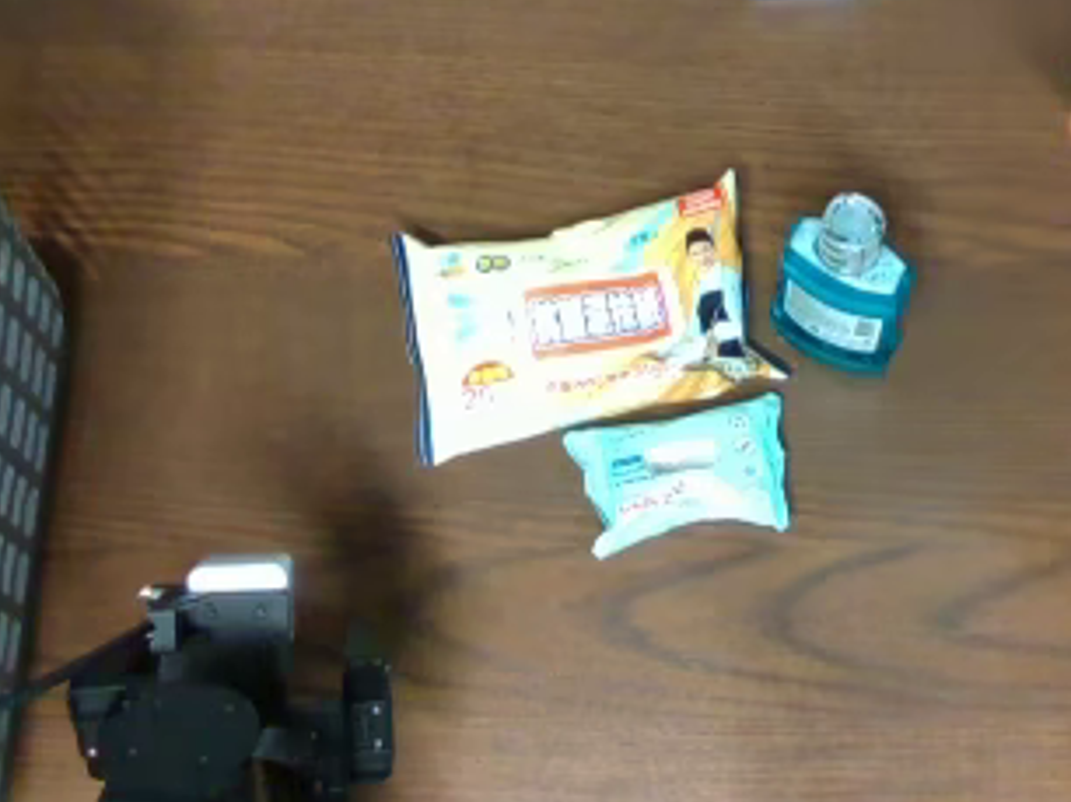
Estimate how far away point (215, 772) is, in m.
0.585
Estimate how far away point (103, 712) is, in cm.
71.8
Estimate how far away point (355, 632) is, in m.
0.773
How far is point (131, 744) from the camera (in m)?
0.593
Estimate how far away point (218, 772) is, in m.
0.585
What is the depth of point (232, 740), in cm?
59.9
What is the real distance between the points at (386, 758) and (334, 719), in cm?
5.4
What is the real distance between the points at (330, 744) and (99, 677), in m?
0.105
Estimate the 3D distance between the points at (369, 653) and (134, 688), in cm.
10.4
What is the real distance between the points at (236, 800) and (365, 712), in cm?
14.6
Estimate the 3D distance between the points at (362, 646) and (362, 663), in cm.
2.1
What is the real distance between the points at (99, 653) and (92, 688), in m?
0.019
